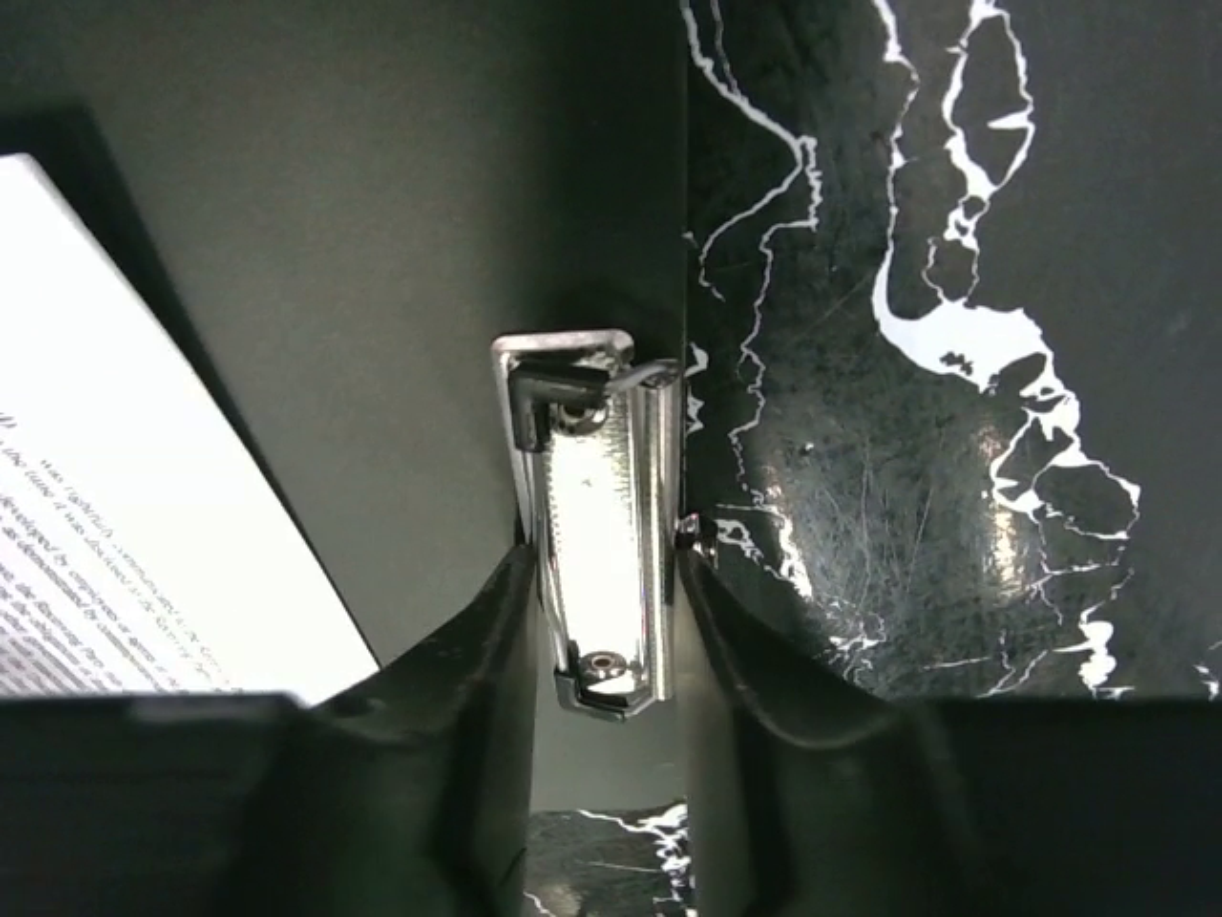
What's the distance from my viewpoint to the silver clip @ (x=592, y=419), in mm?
120 millimeters
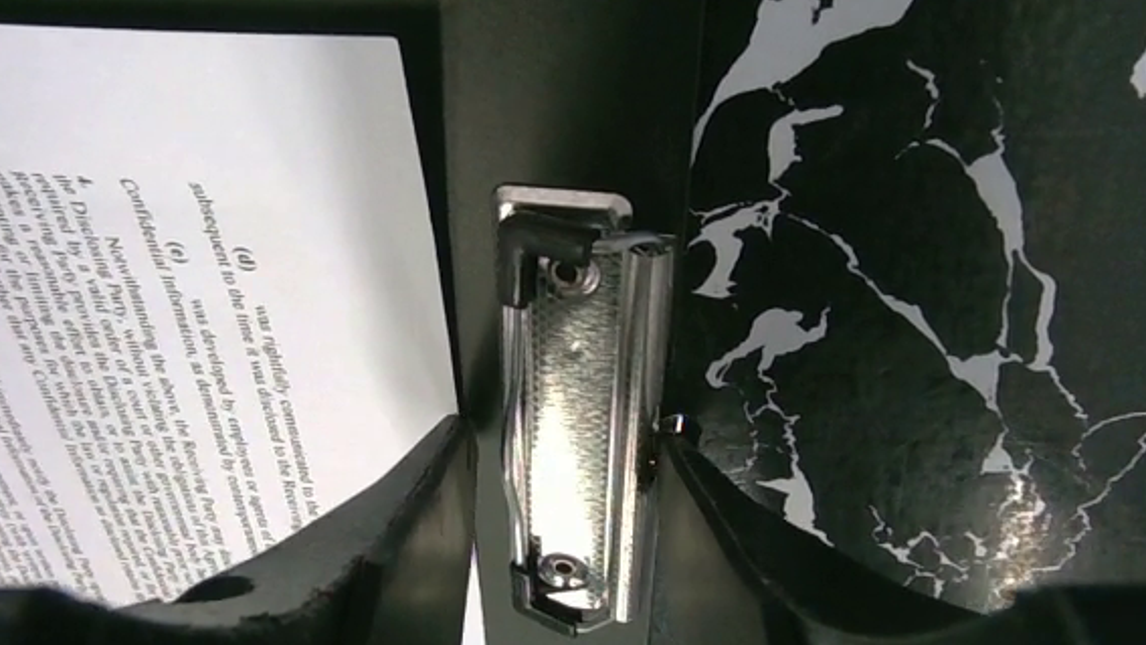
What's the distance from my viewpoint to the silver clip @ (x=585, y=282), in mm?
128 millimeters
